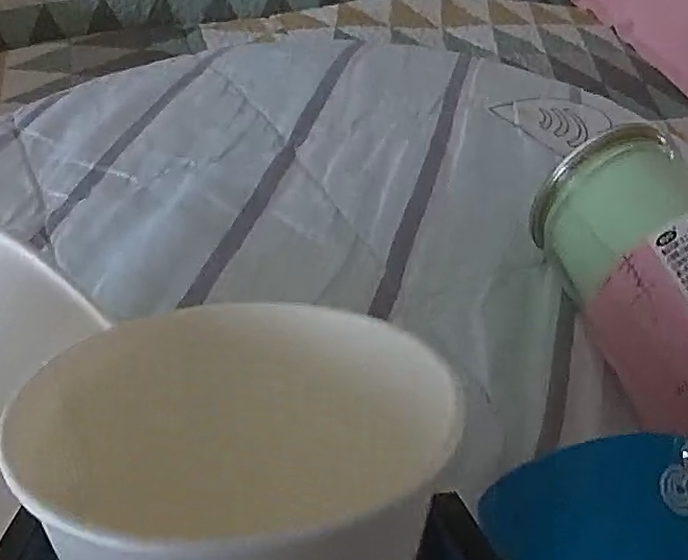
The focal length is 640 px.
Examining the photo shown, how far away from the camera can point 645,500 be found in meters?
0.12

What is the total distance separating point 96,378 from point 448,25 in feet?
3.94

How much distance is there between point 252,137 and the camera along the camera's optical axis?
27.6cm

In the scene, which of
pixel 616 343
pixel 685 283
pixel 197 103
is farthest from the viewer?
pixel 197 103

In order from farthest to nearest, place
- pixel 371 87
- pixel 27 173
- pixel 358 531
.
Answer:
pixel 371 87 > pixel 27 173 > pixel 358 531

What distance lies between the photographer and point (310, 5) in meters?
1.17

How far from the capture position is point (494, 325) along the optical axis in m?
0.22

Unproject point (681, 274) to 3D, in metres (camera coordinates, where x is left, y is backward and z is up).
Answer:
(-0.102, -0.175, 0.004)

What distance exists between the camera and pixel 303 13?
1.13m

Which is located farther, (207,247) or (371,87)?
(371,87)

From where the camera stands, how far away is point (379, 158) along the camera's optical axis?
0.907 ft

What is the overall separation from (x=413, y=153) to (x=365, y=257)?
69 mm

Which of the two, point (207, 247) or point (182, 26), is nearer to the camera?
point (207, 247)

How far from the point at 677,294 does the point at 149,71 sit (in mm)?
263

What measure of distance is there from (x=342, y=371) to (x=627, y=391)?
0.454ft

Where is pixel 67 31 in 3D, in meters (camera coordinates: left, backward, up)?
(0.473, -1.012, 0.455)

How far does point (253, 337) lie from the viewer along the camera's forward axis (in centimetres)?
11.3

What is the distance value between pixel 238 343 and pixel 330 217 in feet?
0.47

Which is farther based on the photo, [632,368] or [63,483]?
[632,368]

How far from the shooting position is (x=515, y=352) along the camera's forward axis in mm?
216

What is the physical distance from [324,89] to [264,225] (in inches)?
3.92

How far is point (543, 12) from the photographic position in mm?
1277

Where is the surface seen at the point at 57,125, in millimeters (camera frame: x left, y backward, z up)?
(129, -271, 74)
